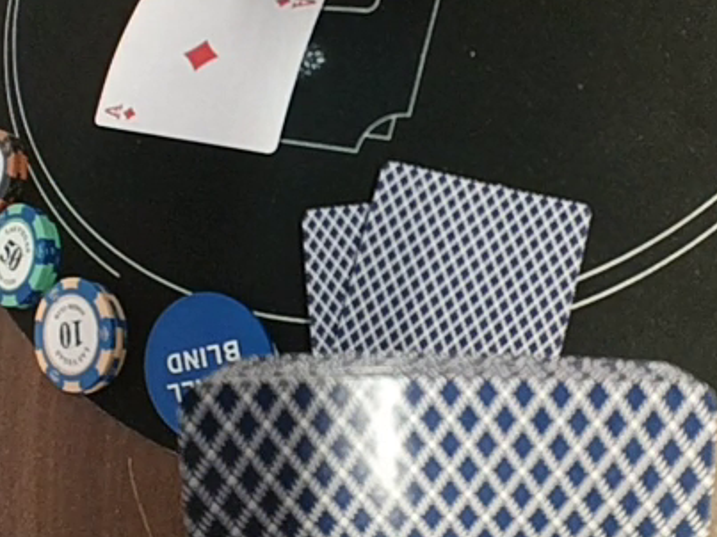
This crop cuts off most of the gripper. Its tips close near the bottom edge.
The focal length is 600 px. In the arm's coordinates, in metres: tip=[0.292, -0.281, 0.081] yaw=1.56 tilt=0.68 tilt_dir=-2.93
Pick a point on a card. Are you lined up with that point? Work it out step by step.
Card: at (207, 57)
Spot straight below the gripper: (448, 533)
Gap right in the image ≈ -0.100 m
Gap up in the image ≈ 0.135 m
Image right, in the arm's axes = (cos(yaw), sin(yaw)) = (cos(1.56), sin(1.56)) = (0.011, 1.000)
Image up, in the arm's axes = (-sin(yaw), cos(yaw)) = (-1.000, 0.011)
Move = gap right × image right + gap up × image up = -0.100 × (0.011, 1.000) + 0.135 × (-1.000, 0.011) = (-0.136, -0.099) m
New position = tip + move = (0.292, -0.281) + (-0.136, -0.099) = (0.156, -0.380) m
Length of the move = √((-0.136)² + (-0.099)²) = 0.168 m
Lined up (within 0.02 m)? 0.168 ≥ 0.02, so no
